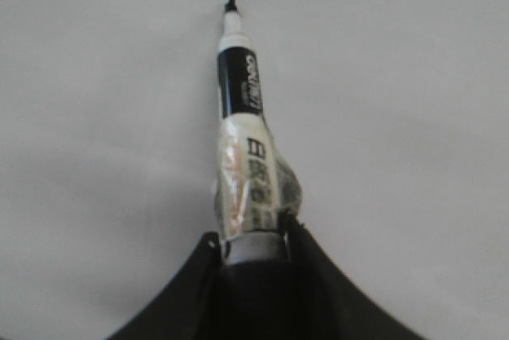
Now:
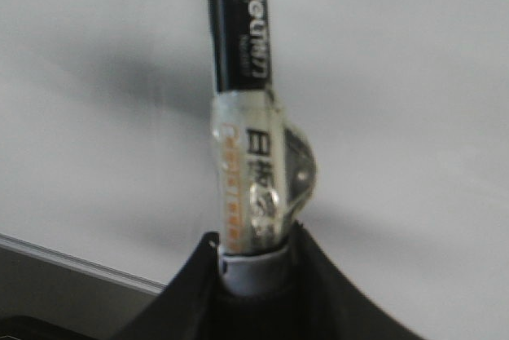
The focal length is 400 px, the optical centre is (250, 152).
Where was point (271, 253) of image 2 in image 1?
moved
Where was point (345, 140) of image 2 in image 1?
hidden
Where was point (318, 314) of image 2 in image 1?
on the gripper
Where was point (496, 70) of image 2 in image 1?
[406, 225]
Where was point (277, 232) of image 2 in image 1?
moved
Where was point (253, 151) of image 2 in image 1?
moved
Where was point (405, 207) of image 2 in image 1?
hidden
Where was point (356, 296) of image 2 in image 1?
on the gripper
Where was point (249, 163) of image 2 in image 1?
moved
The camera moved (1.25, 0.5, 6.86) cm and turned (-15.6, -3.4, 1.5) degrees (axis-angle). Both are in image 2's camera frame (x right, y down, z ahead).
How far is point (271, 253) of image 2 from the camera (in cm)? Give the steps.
Same point in image 1: it moved, so can't triangulate
Depth by eye ≈ 9.6 cm
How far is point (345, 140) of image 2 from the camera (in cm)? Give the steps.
Same point in image 1: hidden, so can't triangulate
Depth by eye ≈ 15.4 cm
